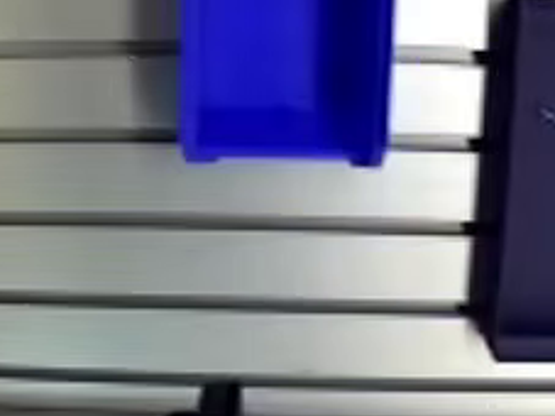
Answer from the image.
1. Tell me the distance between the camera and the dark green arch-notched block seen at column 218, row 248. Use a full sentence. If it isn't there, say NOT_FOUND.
NOT_FOUND
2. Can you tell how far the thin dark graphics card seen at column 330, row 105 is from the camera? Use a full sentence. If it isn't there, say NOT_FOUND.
NOT_FOUND
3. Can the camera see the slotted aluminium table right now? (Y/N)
Y
